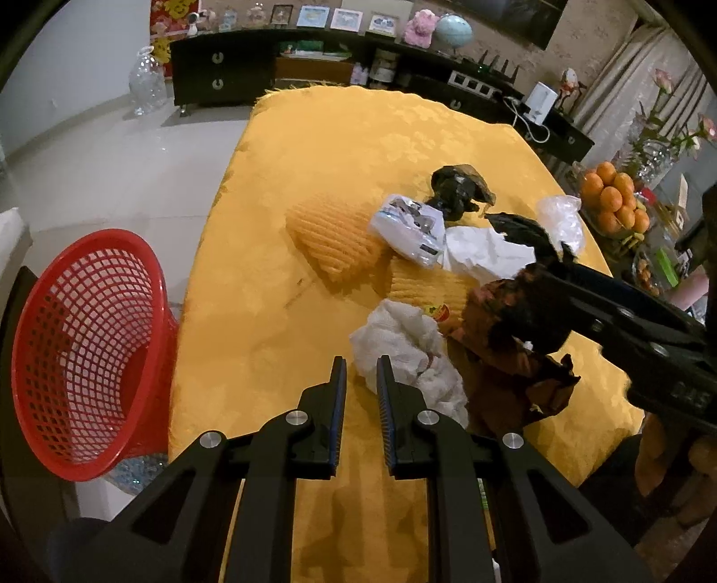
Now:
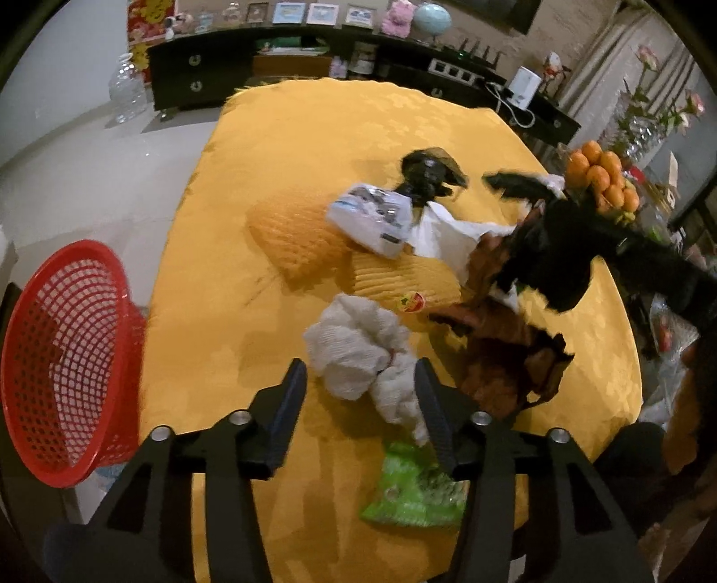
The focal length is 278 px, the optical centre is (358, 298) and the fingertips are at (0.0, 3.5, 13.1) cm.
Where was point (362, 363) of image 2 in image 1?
[407, 365]
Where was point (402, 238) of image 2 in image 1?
[439, 250]
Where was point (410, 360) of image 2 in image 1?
[445, 364]
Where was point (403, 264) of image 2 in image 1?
[436, 275]
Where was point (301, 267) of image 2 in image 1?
[342, 272]
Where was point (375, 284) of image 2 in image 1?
[409, 292]
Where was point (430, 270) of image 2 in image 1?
[459, 283]
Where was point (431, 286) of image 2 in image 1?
[458, 298]
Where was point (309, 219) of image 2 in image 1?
[350, 227]
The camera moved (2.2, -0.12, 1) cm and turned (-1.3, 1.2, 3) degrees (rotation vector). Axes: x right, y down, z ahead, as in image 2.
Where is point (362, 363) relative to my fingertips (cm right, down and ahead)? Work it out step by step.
Same point in image 1: (407, 365)
Lens distortion: small
With the camera's turn undone = (407, 365) rotated by (1.3, -1.2, -3) degrees = (404, 356)
Parallax in x = 404 − 362 = 42 px
Pixels from centre = 404 − 358 = 46 px
Depth = (focal length × move right − pixels from centre × move ahead) / parallax = (278 × 2.2 − 46 × 1) / 42 = (611.6 − 46) / 42 = 565.6 / 42 = 13.5 cm
Right of the camera = (x − centre x) × depth / focal length = (362 − 358) × 13.5 / 278 = 0.2 cm
Down from the camera = (y − centre y) × depth / focal length = (363 − 298) × 13.5 / 278 = 3.2 cm
Offset = (right, down, depth) − fingertips = (0.2, 3.2, 13.5) − (0.0, 3.5, 13.1) = (0.2, -0.3, 0.4) cm
If I closed now, would that point be between the fingertips? yes
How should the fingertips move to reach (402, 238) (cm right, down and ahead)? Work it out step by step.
Same point in image 1: (439, 250)
Lens distortion: too large to triangulate
Estimated depth ≈ 18.6 cm
Right of the camera = (x − centre x) × depth / focal length = (402 − 358) × 18.6 / 278 = 2.9 cm
Down from the camera = (y − centre y) × depth / focal length = (238 − 298) × 18.6 / 278 = -4.0 cm
Offset = (right, down, depth) − fingertips = (2.9, -4.0, 18.6) − (0.0, 3.5, 13.1) = (2.9, -7.5, 5.5) cm
If I closed now, would that point be between the fingertips? no
